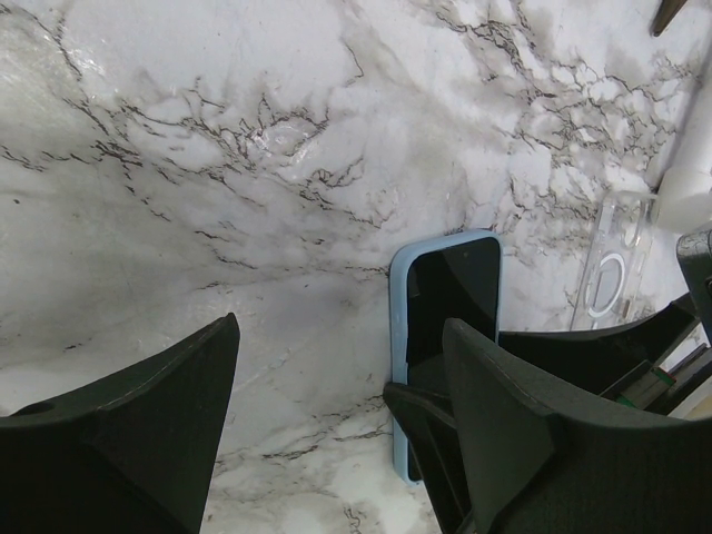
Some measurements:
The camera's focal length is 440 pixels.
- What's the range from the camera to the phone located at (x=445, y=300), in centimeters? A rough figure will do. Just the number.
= 24
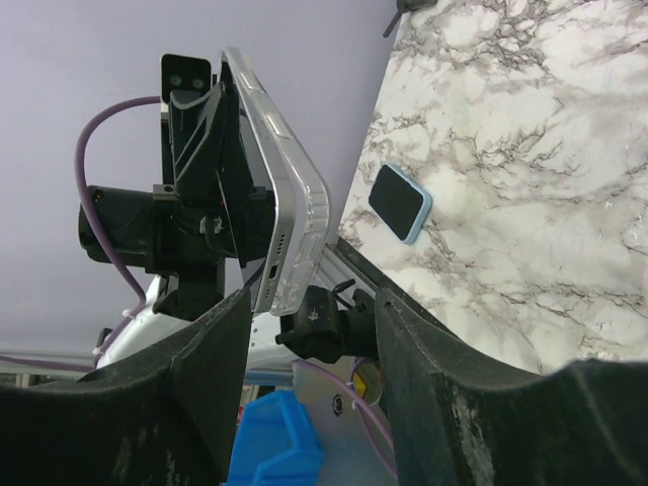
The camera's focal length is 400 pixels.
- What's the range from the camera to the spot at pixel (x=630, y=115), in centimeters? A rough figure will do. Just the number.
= 30
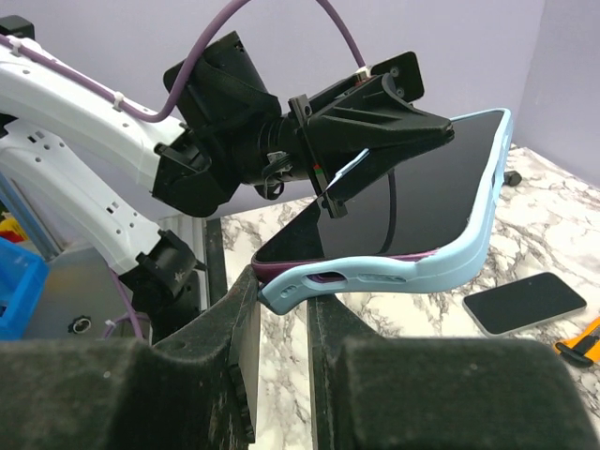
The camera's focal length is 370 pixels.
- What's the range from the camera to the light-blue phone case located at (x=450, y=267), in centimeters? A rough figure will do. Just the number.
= 10
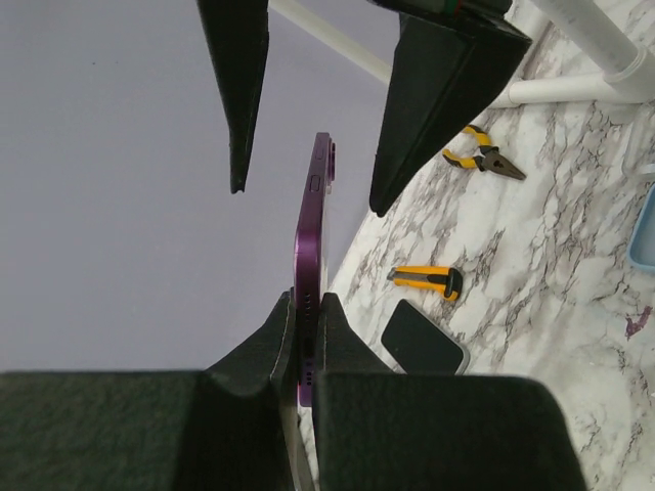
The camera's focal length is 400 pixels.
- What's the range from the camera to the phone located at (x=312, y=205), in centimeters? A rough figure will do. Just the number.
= 13
